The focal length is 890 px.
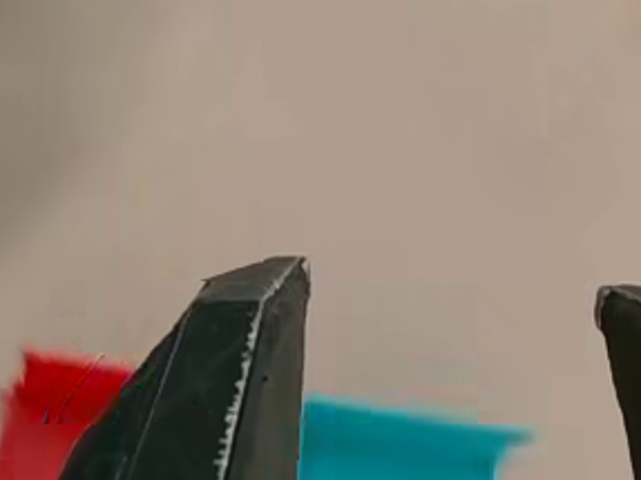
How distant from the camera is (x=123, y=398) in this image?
70mm

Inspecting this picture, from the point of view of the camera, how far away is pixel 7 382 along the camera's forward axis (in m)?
0.25

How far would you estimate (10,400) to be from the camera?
0.818 feet

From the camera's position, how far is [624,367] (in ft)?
0.30

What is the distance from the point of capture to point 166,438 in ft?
0.21

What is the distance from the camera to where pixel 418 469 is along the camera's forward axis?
264 mm

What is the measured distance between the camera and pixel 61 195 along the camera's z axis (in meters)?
0.28

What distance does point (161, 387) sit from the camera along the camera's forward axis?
6.9cm
